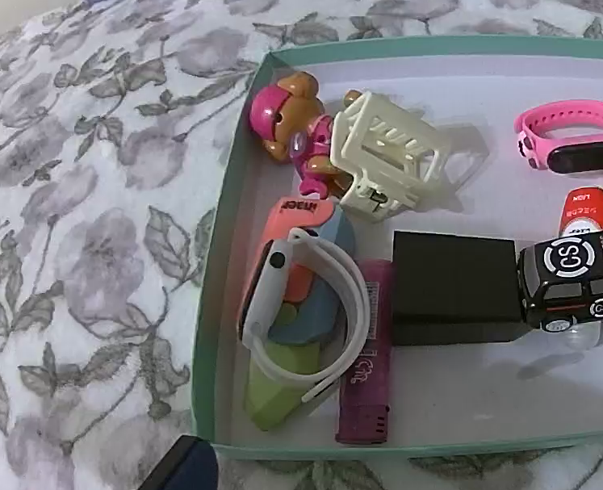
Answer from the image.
(1) Depth reading at the point at (588, 177), in mm?
Solution: around 230 mm
(2) Depth reading at the point at (168, 270), in mm?
Solution: around 261 mm
(3) Depth reading at the point at (129, 96), in mm?
Solution: around 362 mm
(4) Depth reading at the point at (595, 437), in mm?
Solution: around 148 mm
(5) Depth reading at the point at (486, 174), in mm?
Solution: around 243 mm
(6) Depth reading at the point at (151, 315), in mm?
Solution: around 249 mm
